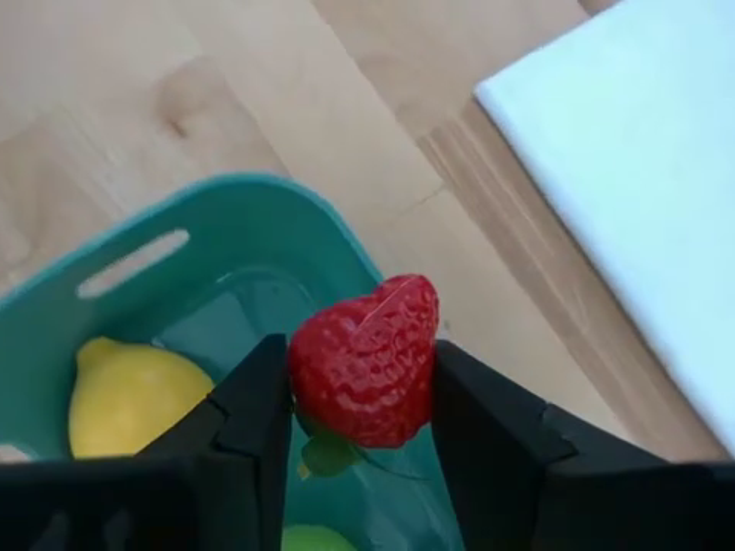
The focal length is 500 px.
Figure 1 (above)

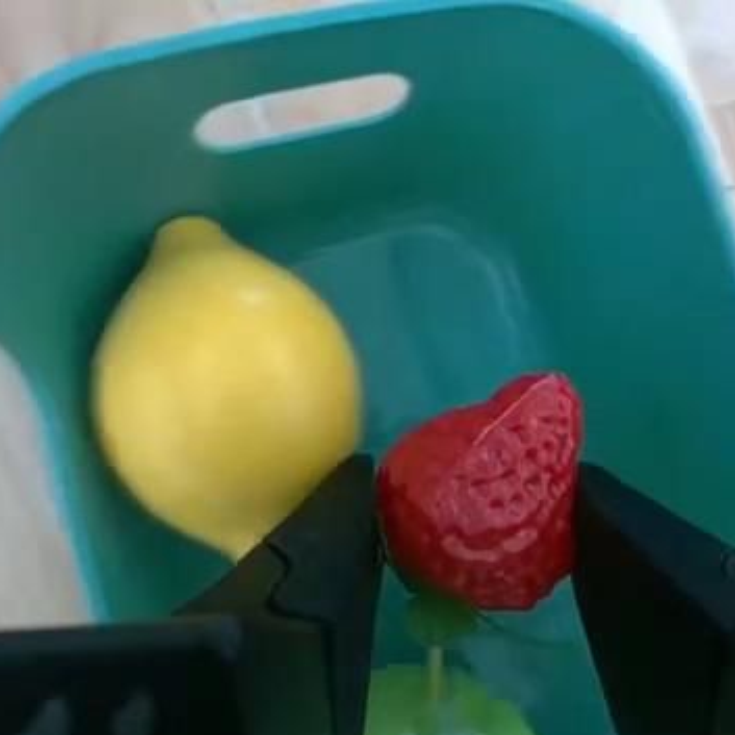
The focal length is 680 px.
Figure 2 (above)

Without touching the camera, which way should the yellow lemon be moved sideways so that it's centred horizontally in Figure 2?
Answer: Right.
